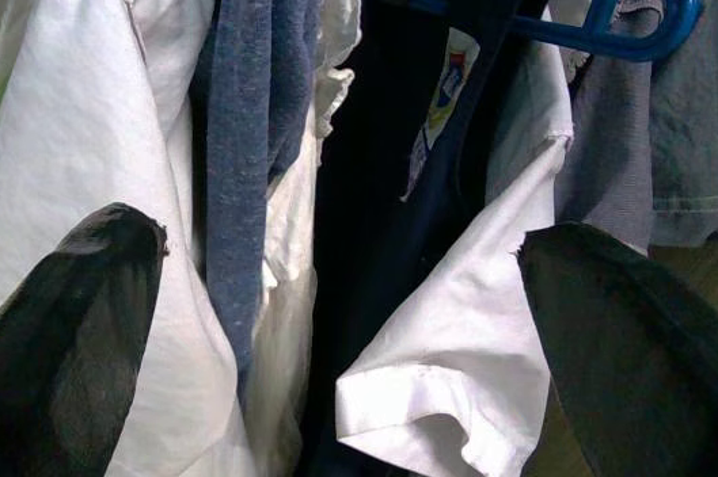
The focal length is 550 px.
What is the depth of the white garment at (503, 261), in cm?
28.0
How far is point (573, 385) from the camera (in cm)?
8.7
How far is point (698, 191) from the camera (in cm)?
27.2
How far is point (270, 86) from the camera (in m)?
0.225
